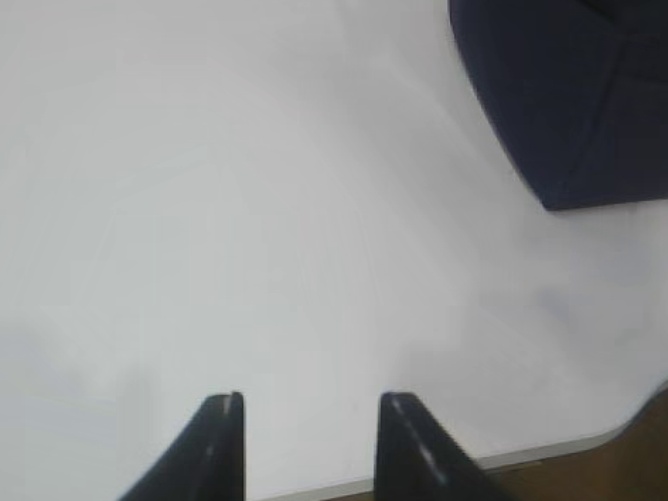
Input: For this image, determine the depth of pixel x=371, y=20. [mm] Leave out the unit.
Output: 559
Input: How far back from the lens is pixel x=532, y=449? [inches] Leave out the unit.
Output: 13.5
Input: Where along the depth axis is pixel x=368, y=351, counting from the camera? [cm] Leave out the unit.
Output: 37.6
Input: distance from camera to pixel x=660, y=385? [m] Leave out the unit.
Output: 0.359
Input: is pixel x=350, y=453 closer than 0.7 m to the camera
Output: Yes.
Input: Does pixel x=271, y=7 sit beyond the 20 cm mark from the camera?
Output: Yes.
